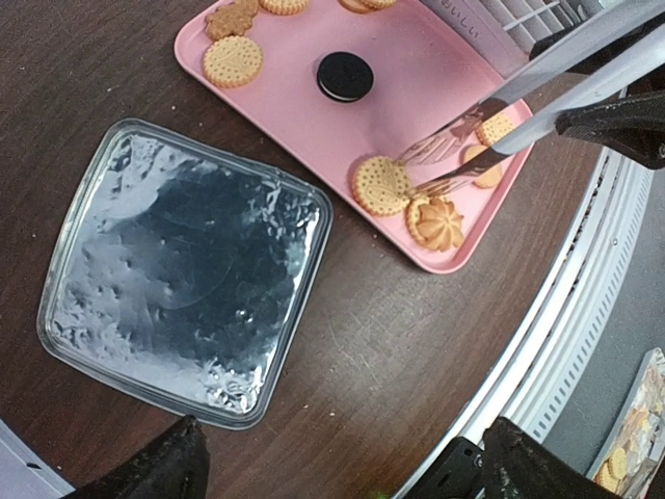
The lateral offset of the crinkled silver tray at pixel (190, 244) from the gripper fingertips is 4 inches left.
The lateral offset of the pink tray at pixel (430, 75) from the gripper fingertips is 3 inches right.
Aligning the fingers with the pink tray at pixel (430, 75), as seen in the wrist camera, takes a vertical move of 5 inches up.
Depth-wise, along the approach, the crinkled silver tray at pixel (190, 244) lies in front of the fingers by 6 inches.
